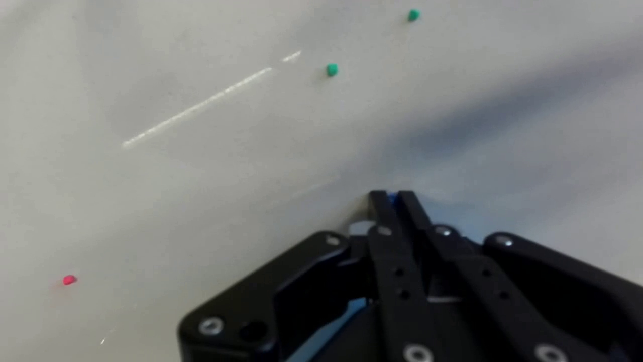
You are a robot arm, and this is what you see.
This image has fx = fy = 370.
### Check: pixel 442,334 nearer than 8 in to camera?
Yes

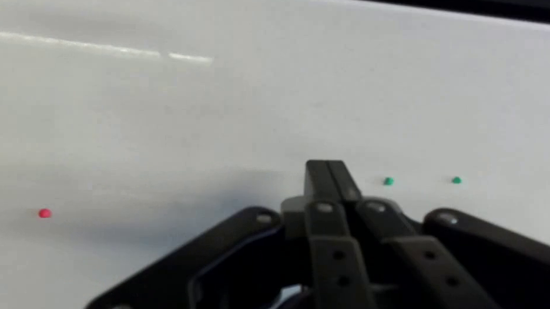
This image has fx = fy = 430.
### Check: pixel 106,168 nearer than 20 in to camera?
Yes

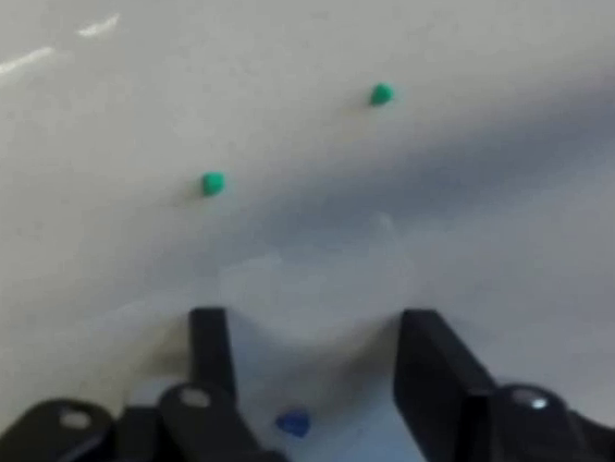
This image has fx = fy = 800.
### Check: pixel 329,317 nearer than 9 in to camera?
Yes

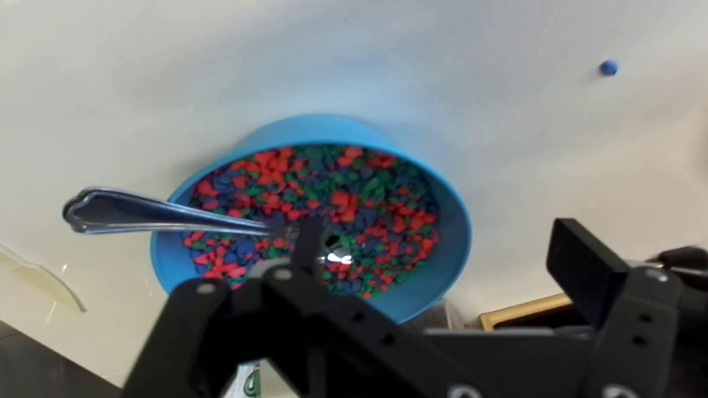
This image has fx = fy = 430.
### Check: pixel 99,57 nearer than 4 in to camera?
No

